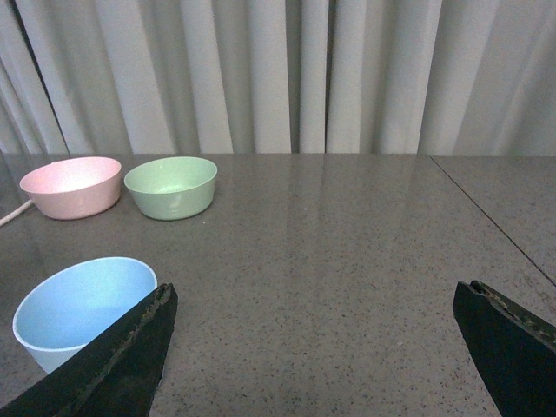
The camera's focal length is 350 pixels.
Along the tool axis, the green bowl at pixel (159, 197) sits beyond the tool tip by 28.4 centimetres.
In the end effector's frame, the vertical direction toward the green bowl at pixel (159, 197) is down.
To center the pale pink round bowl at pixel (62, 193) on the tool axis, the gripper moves 26.6 centimetres left and 11.5 centimetres down.
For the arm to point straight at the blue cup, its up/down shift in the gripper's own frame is 10.7 centimetres down.
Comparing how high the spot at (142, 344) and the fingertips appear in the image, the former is lower.
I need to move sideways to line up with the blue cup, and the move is 14.9 centimetres left.
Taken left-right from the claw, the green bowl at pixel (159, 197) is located 14.9 centimetres left.
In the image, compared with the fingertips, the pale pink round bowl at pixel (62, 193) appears higher.
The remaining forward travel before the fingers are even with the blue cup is 10.1 centimetres.
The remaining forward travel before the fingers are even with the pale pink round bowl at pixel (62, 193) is 28.9 centimetres.
